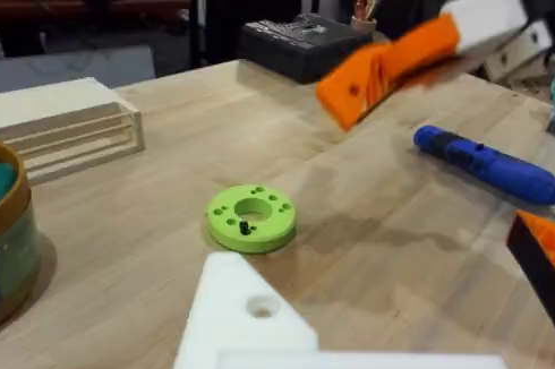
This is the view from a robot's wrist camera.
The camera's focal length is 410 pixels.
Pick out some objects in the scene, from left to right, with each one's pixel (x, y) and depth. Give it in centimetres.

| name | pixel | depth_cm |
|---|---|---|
| green round disc | [255, 219] | 42.8 |
| black box | [305, 50] | 70.3 |

